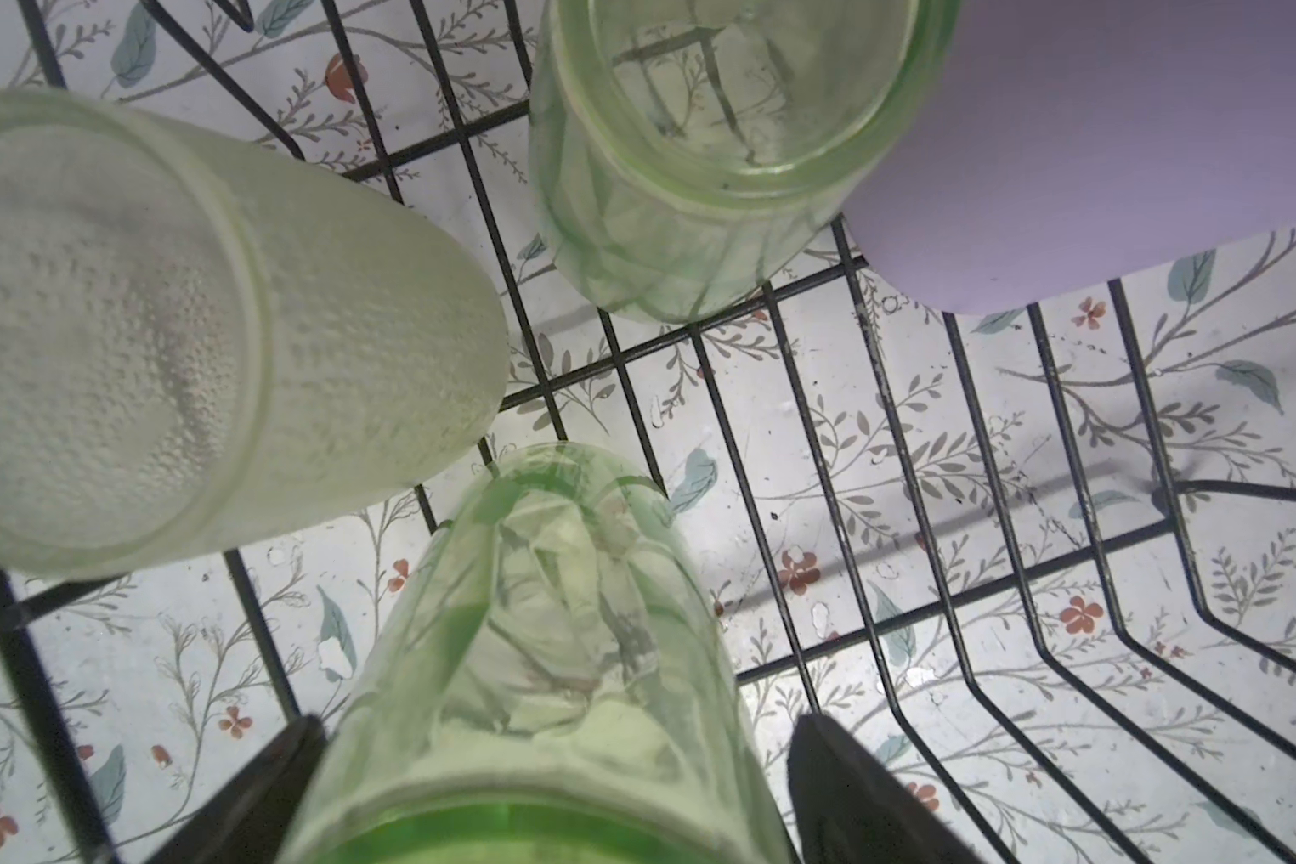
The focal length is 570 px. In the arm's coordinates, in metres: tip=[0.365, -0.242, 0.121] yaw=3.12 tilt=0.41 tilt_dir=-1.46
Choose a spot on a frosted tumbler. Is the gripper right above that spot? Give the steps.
Frosted tumbler: pixel (166, 345)
Where the gripper would land: (580, 548)
Gap right in the image ≈ -0.047 m
Gap up in the image ≈ 0.061 m
Image right, in the arm's axes = (cos(yaw), sin(yaw)) = (cos(3.12), sin(3.12)) = (-1.000, 0.022)
Image up, in the arm's axes = (-sin(yaw), cos(yaw)) = (-0.022, -1.000)
Move = gap right × image right + gap up × image up = -0.047 × (-1.000, 0.022) + 0.061 × (-0.022, -1.000) = (0.046, -0.062) m
Goal = tip + move = (0.365, -0.242) + (0.046, -0.062) = (0.411, -0.304) m
Distance to move = √(0.046² + (-0.062)²) = 0.077 m
Lined up (within 0.02 m)? 0.077 ≥ 0.02, so no
